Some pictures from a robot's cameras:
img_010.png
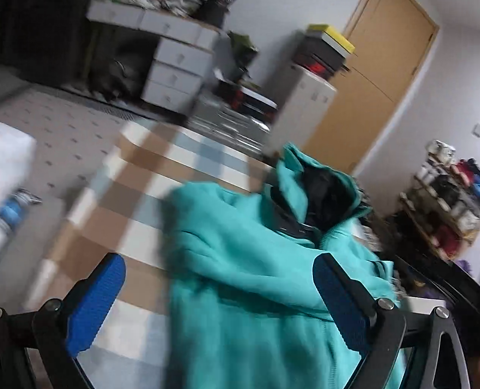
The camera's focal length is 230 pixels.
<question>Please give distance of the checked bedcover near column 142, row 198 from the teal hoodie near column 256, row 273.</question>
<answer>around 8 in</answer>
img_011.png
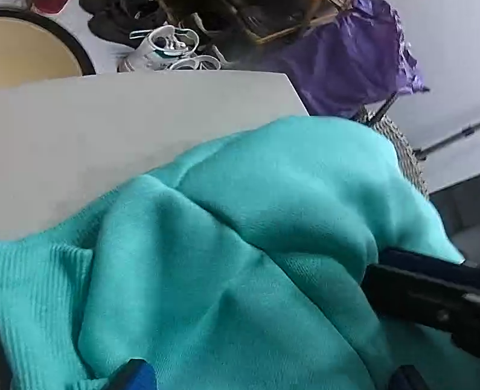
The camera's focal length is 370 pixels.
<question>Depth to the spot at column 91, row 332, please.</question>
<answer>around 4 in</answer>
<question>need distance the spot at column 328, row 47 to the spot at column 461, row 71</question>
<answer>around 16 in</answer>
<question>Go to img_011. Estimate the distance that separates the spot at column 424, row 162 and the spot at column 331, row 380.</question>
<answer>around 41 in</answer>
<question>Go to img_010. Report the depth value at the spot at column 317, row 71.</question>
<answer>around 53 in</answer>
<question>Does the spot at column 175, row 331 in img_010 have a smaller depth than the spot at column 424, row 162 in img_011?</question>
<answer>yes</answer>
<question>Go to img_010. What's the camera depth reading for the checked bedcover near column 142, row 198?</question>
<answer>around 13 in</answer>
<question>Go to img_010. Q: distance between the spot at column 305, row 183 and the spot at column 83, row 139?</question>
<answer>around 41 in</answer>
